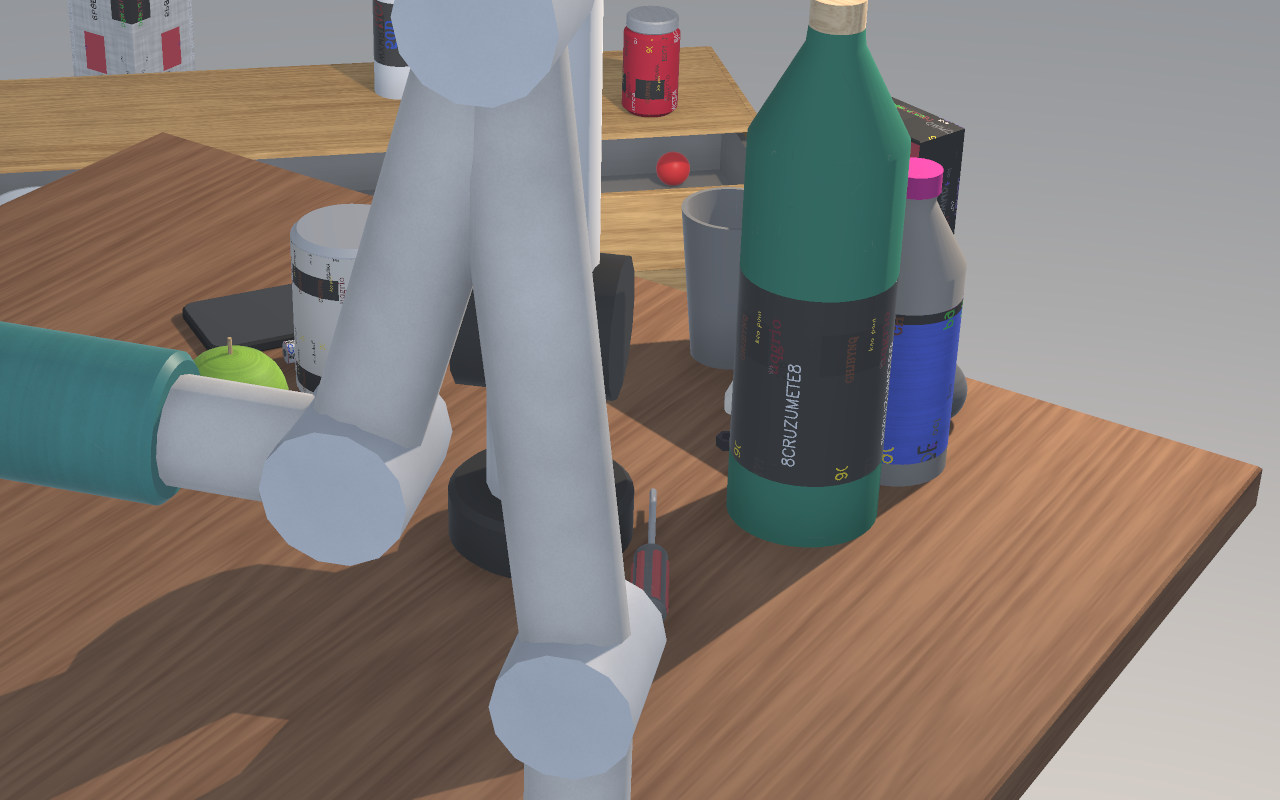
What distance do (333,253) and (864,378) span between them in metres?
0.334

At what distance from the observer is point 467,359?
4.165 ft

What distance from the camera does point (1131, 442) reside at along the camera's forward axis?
147.4 cm

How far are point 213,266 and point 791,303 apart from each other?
525 mm

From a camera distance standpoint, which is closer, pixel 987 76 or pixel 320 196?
pixel 320 196

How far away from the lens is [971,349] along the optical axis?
3378 mm

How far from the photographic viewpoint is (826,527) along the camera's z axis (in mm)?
1352

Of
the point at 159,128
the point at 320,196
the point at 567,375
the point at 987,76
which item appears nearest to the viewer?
the point at 567,375

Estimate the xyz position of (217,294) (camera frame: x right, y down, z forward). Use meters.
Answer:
(-0.285, -0.071, 1.614)

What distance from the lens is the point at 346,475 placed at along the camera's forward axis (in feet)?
2.788

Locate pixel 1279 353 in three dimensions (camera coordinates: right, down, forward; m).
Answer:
(0.907, -0.066, 3.396)

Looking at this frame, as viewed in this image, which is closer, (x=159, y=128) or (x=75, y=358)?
(x=75, y=358)

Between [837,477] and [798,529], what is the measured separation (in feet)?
0.128

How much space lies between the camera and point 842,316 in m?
1.287

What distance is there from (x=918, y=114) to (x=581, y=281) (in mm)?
678

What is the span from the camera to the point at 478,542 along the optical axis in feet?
4.312

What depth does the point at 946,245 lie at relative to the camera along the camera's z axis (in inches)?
53.67

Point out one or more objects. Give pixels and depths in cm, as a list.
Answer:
- bottle (817, 291): 127.9 cm
